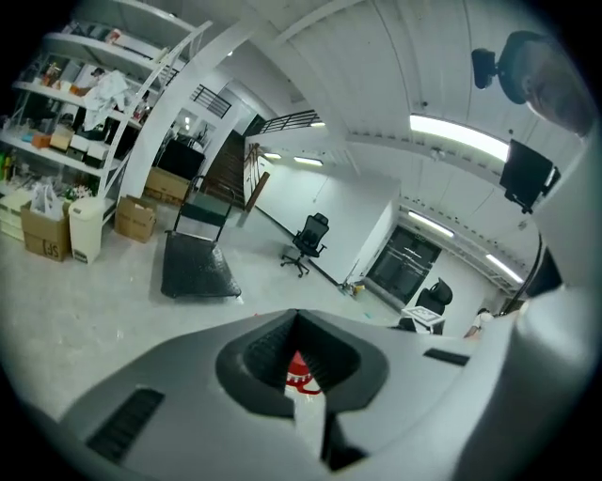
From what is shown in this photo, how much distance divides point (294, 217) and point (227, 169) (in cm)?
272.1

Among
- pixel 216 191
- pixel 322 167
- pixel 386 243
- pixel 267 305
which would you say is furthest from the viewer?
pixel 386 243

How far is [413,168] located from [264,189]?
5.277 metres

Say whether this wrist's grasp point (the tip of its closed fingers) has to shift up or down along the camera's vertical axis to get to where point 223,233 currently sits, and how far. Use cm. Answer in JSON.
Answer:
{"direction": "up", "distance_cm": 16.2}

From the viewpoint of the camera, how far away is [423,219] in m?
2.750

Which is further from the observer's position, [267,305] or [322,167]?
[322,167]

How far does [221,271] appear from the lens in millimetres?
1184

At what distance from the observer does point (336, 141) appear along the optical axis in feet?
8.093

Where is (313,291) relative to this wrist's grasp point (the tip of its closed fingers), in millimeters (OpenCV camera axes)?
(248, 817, 2226)

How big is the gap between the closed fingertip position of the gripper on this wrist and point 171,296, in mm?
1037

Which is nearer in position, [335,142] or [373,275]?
[335,142]

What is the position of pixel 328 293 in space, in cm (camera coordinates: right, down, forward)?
(57.9, 102.0, 261.2)

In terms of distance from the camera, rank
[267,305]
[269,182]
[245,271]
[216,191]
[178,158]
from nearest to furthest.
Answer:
[267,305]
[245,271]
[178,158]
[216,191]
[269,182]

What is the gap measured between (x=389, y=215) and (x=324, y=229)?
205.2cm

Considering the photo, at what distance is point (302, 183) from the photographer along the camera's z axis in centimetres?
460.4

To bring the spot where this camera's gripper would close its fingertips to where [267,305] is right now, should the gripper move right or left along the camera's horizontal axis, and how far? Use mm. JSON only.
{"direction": "left", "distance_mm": 335}

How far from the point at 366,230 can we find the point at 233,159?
5.015 meters

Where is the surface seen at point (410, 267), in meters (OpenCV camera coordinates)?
(4.009, 0.954, 4.295)

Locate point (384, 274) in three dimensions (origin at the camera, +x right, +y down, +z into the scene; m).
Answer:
(3.207, 1.281, 4.796)

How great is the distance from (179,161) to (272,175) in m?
4.091

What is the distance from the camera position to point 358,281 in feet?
16.070

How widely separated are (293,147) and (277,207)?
7.032 feet

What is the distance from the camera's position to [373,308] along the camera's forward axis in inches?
122.26

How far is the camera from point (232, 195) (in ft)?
4.967

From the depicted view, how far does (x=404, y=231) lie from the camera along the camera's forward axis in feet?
15.238

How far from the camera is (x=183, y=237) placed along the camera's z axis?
4.097 feet

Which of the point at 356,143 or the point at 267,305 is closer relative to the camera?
the point at 267,305
